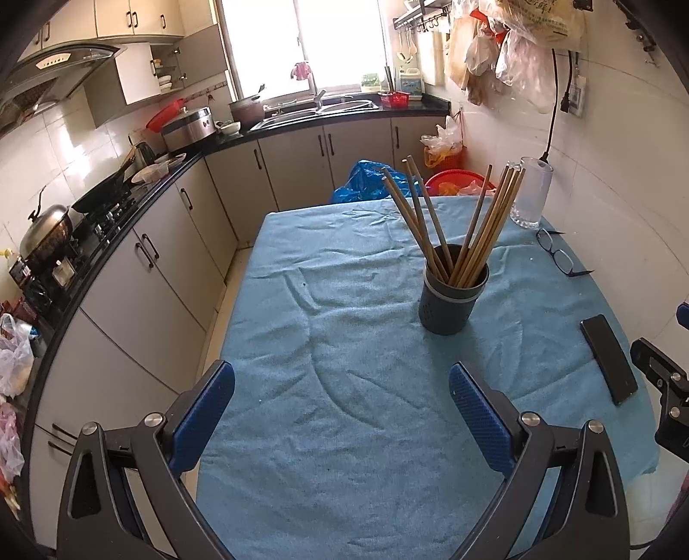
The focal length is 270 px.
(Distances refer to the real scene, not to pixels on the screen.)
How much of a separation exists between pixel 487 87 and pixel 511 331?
98.4cm

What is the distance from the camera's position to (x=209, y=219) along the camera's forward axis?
136.3 centimetres

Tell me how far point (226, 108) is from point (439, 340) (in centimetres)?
200.9

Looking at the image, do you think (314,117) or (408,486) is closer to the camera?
(408,486)

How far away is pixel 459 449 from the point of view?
0.237 meters

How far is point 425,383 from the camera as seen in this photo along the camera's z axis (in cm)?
30.3

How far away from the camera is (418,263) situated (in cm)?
44.7

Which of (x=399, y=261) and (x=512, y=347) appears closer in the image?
(x=512, y=347)

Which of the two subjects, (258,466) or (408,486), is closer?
(408,486)

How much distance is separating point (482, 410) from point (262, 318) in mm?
369

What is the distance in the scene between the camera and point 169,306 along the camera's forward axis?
0.958 metres

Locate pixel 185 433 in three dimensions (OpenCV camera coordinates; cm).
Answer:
(-5.3, 4.9, 6.7)

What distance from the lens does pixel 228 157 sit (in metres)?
1.292

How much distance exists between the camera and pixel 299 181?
1.443 m

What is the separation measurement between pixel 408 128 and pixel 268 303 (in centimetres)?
128.6

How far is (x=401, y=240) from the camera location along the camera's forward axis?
49.8cm

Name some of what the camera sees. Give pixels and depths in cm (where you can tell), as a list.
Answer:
- dark round cup (452,302): 28.8 cm
- blue cloth (345,345): 35.6 cm
- black phone (608,359)

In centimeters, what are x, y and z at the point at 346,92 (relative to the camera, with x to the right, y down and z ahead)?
(2.2, -138.2, 151.4)
